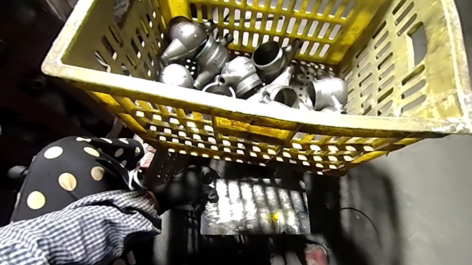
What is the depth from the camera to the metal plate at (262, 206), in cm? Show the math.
Opposite edges: (201, 214), (308, 214)
Physical span across the line of sight ≈ 24.2 cm
Span in pixels = 308 − 201 = 107 px
Focal length ≈ 220 px
Distance = focal length × physical span / span in pixels = 220 × 24.2 / 107 = 49.8 cm
